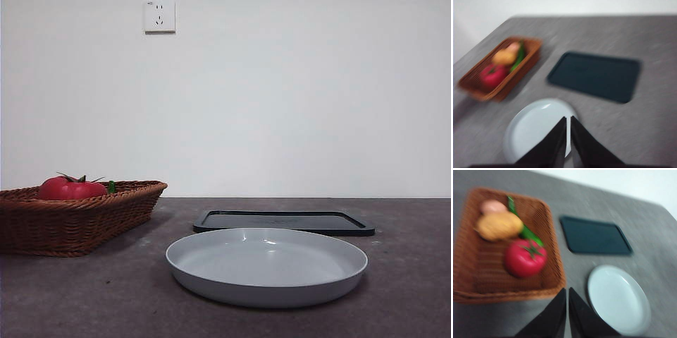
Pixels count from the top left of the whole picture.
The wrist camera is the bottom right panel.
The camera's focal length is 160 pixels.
Q: Work out how far the tomato at (524,258) is from the camera's viewpoint. [inches] Digits only.
A: 11.7
Q: Work out how far the green vegetable at (524,231) is from the camera's viewpoint. [inches] Digits only.
A: 15.5
Q: Work out how far the orange-yellow fruit at (500,226) is from the camera's viewpoint. [inches] Digits only.
A: 13.3
Q: Work out how far point (525,198) is from the camera's viewpoint. [inches] Digits only.
A: 16.9
Q: Work out how far point (468,267) is from the camera's viewpoint. [inches] Digits only.
A: 11.5
Q: Work out how far point (619,189) is from the camera's viewpoint. [inches] Digits only.
A: 34.8
Q: Estimate how far from the lens point (555,280) is. [inches] Digits only.
A: 12.9
Q: Figure out whether point (623,312) or point (464,178) is nearer the camera.
A: point (623,312)
